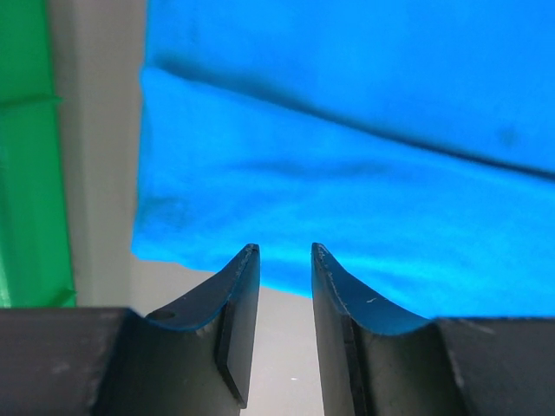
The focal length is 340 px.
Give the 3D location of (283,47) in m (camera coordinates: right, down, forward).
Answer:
(0.001, -0.071, 0.148)

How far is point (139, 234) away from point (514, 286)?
0.216 meters

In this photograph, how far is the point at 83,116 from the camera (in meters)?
0.175

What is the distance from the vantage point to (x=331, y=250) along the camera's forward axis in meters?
0.190

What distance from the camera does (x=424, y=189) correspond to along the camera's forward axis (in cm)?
16.7

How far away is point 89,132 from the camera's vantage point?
0.179m

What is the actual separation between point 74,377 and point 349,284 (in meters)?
0.077

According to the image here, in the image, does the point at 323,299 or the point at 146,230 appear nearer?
the point at 323,299

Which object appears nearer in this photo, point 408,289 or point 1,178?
point 1,178

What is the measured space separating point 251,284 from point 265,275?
0.314ft

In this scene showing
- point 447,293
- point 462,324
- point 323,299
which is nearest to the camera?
point 462,324

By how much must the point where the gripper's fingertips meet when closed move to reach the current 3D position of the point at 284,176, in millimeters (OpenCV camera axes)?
(1, -36, 25)

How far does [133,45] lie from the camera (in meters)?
0.156

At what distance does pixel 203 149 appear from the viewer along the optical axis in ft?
0.569

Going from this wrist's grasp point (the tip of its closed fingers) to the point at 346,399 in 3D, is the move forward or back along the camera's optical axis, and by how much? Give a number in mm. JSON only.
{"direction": "back", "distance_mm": 81}

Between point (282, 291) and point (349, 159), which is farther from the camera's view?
point (282, 291)

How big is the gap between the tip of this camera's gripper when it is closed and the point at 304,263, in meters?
0.050

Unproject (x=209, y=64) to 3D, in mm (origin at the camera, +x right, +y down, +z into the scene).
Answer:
(-33, -66, 155)

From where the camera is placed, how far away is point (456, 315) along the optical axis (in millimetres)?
198

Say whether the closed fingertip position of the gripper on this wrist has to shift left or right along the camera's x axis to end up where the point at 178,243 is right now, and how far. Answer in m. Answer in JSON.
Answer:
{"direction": "left", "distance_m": 0.063}

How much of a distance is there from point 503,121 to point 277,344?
0.612 feet

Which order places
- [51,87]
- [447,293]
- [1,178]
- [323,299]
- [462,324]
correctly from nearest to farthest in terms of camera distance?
[462,324], [323,299], [1,178], [51,87], [447,293]

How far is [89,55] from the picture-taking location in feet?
0.529

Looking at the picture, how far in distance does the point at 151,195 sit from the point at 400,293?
153 mm

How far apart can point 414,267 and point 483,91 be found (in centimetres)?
9.4

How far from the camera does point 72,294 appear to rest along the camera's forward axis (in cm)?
21.6

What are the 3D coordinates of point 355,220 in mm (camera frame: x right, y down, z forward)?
(39, 6, 180)
